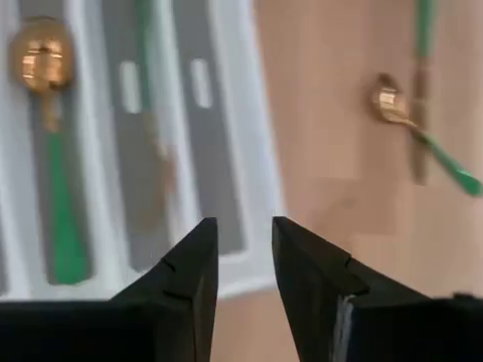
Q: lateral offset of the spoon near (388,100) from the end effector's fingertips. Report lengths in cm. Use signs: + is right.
15.9
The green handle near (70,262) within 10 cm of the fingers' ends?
No
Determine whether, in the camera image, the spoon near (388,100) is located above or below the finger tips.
Above
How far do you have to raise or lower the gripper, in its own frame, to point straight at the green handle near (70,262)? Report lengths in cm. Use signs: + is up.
-8.4
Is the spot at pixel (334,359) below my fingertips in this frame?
Yes
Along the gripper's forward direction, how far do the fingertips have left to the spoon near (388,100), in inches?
9.1
